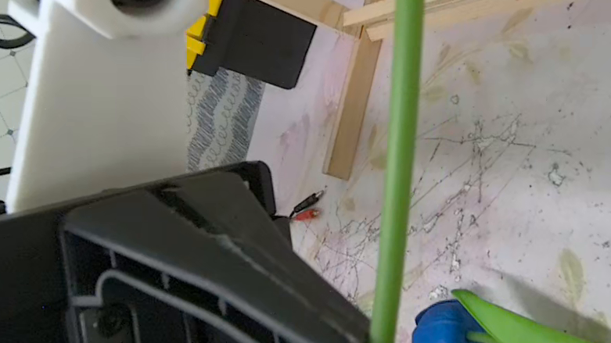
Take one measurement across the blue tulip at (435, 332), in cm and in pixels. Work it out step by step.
Actual span: about 3.4 cm
Edge pixels: (413, 331), (473, 335)
Span in pixels = sqrt((473 - 413)^2 + (335 - 331)^2) = 60 px
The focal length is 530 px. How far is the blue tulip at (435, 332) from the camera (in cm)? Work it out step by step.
Distance from the camera = focal length * actual span / span in pixels = 530 * 3.4 / 60 = 30.0 cm
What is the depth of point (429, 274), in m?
0.360
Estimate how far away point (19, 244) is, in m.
0.119
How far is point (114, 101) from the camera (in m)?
0.147
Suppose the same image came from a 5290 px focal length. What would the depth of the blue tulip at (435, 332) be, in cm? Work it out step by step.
Distance from the camera = focal length * actual span / span in pixels = 5290 * 3.4 / 60 = 299.8 cm
